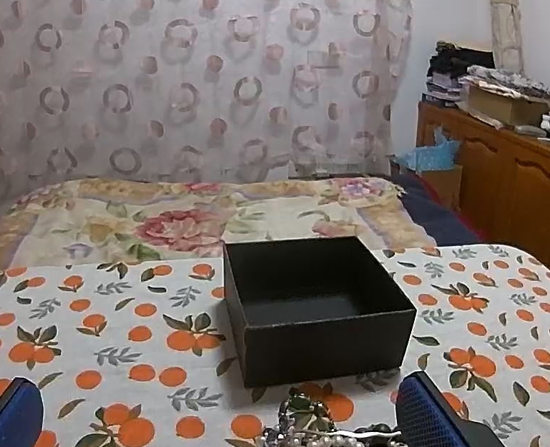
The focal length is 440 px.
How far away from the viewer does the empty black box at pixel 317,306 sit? about 0.41 metres
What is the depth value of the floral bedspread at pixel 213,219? about 1.31 metres
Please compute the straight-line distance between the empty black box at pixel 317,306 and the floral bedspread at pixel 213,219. about 0.93 metres
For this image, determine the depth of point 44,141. about 1.99 metres
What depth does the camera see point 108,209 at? about 1.33 metres
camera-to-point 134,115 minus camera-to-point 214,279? about 1.62 metres
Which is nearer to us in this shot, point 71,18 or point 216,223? point 216,223
